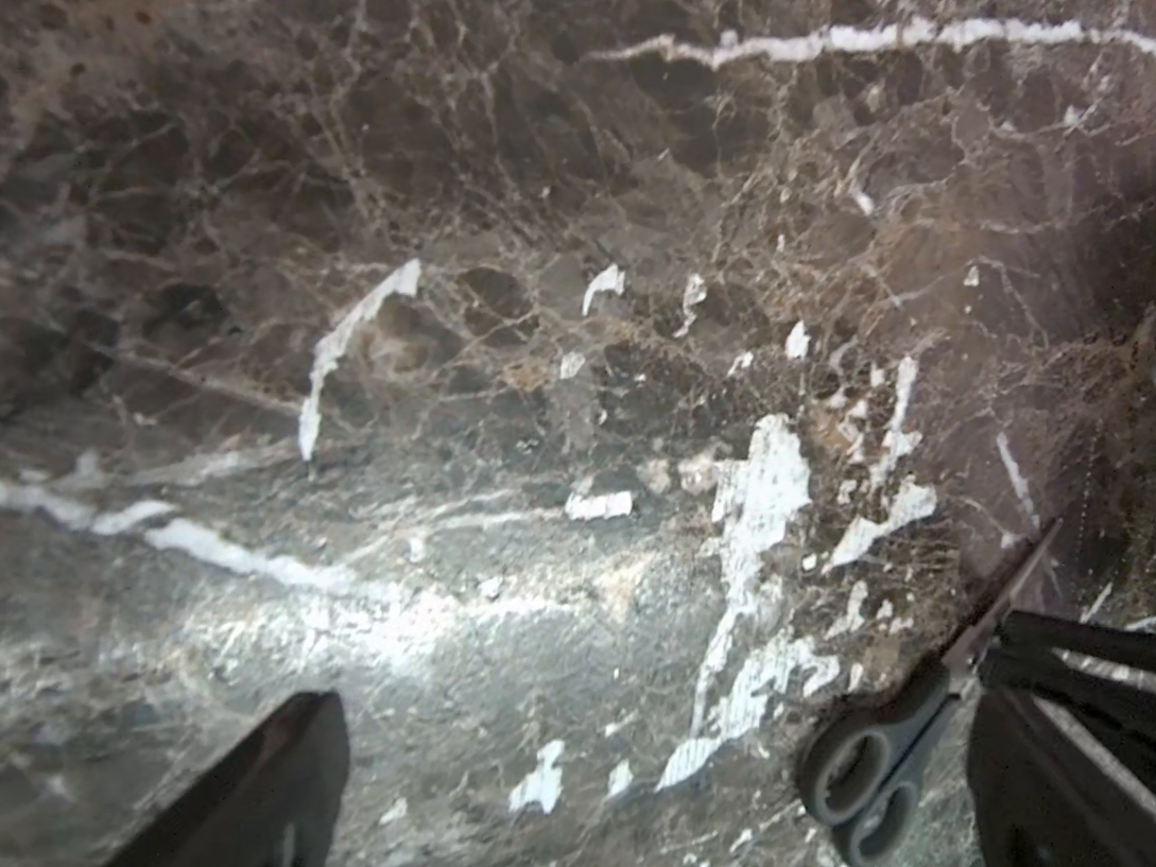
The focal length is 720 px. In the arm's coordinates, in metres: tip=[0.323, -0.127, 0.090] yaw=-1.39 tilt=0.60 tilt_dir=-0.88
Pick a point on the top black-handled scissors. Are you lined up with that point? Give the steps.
Top black-handled scissors: pixel (864, 761)
Where the gripper would land, going straight down: (479, 509)
Offset right in the image ≈ 0.122 m
Offset up in the image ≈ -0.109 m
Image right, in the arm's axes = (cos(yaw), sin(yaw)) = (cos(-1.39), sin(-1.39)) = (0.180, -0.984)
Image up, in the arm's axes = (-sin(yaw), cos(yaw)) = (0.984, 0.180)
Move = offset right × image right + offset up × image up = 0.122 × (0.180, -0.984) + (-0.109) × (0.984, 0.180) = (-0.085, -0.140) m
Goal = tip + move = (0.323, -0.127) + (-0.085, -0.140) = (0.238, -0.267) m
Length of the move = √((-0.085)² + (-0.140)²) = 0.164 m
Lined up (within 0.02 m)? 0.164 ≥ 0.02, so no
